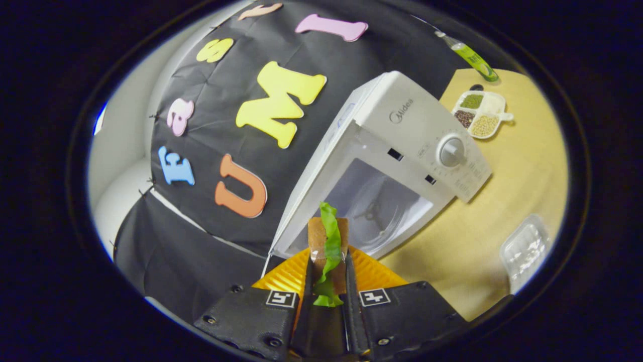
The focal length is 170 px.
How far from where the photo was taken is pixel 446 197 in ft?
0.679

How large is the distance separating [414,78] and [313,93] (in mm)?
404

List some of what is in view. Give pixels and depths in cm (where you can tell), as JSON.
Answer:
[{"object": "microwave", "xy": [402, 165], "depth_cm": 18.4}, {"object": "sandwich", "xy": [327, 242], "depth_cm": 11.6}, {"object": "white rectangular tray", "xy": [525, 249]}, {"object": "green bottle", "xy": [466, 53]}]

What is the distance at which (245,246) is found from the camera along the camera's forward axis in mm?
822

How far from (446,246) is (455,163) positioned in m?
0.165

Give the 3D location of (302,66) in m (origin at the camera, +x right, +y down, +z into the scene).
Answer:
(-0.084, -0.507, 0.453)

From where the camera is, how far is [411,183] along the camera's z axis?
20.1 cm

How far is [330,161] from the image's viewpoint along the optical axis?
0.607 ft

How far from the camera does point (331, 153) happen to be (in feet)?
0.586

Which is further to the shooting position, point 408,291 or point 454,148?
point 454,148

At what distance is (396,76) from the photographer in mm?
105

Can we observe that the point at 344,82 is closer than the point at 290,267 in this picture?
No

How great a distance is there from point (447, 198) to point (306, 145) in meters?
0.520

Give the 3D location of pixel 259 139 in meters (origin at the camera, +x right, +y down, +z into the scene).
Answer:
(-0.265, -0.211, 0.606)

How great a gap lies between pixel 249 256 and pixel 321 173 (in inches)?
34.65

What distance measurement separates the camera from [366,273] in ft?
0.300

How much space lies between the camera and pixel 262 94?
0.522 metres

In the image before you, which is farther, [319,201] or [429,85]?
[429,85]
